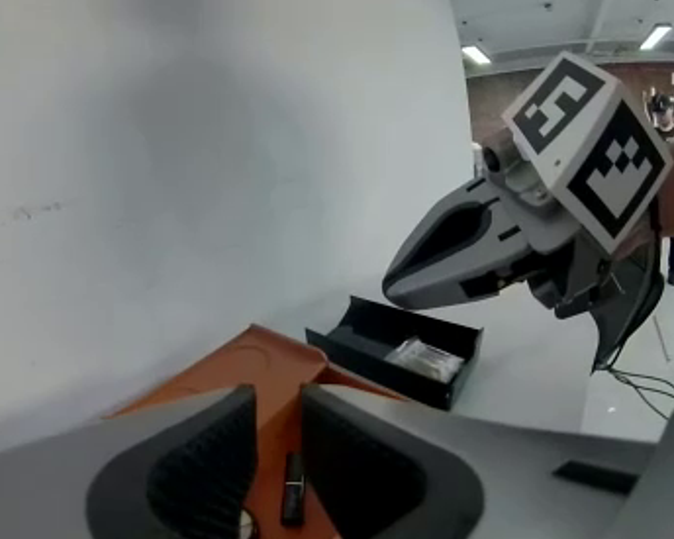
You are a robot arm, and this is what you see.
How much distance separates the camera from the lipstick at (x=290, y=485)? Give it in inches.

10.0 inches

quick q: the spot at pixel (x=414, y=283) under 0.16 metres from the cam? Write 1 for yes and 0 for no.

0

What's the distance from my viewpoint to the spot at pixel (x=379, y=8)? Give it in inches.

28.9 inches

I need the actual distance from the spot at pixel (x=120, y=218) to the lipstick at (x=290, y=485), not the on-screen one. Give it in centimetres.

38.1 centimetres

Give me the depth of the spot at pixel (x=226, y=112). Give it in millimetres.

421 millimetres

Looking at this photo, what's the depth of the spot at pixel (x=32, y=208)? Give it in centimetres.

23.1 centimetres

